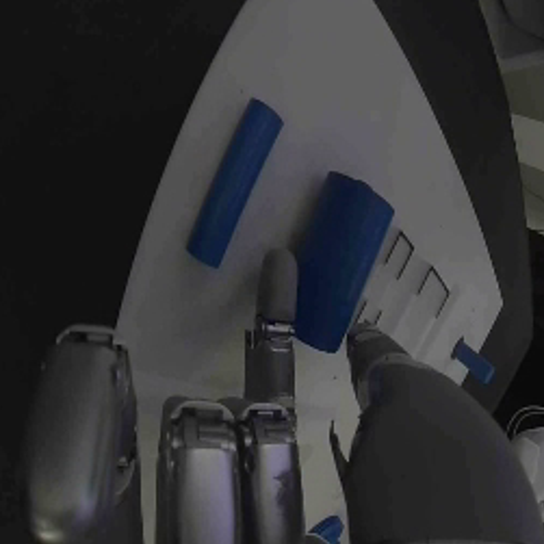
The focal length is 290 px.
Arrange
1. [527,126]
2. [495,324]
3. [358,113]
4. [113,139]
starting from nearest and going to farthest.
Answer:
1. [113,139]
2. [358,113]
3. [495,324]
4. [527,126]

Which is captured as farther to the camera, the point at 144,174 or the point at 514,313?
the point at 514,313

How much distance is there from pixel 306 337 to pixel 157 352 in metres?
0.066

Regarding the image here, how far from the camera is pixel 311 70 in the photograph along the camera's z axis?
0.393 feet

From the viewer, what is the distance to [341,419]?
0.202 meters

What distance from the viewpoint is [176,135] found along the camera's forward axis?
0.107m

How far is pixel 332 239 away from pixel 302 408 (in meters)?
0.098

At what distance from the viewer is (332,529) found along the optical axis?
0.244 meters

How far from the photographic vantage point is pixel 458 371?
0.285m

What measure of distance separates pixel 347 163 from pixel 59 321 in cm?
14.1

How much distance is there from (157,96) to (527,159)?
1.544 meters

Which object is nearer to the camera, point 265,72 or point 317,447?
point 265,72

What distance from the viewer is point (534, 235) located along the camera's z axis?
3.569ft

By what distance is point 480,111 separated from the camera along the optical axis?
0.602 feet

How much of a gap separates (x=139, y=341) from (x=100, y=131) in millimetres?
68

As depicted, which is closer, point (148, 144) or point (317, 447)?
point (148, 144)

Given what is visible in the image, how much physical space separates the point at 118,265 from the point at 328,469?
0.203m

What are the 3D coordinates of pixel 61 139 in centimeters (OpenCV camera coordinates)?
(-7.3, -4.1, 8.8)

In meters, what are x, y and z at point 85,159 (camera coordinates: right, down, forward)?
(-0.066, -0.036, 0.094)

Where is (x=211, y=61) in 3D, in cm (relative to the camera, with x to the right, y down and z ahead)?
(-2.4, -6.6, 10.5)

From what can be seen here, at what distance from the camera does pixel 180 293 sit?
0.120 meters

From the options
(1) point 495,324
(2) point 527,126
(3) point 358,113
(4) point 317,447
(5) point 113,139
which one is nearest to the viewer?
(5) point 113,139

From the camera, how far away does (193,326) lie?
12.7cm
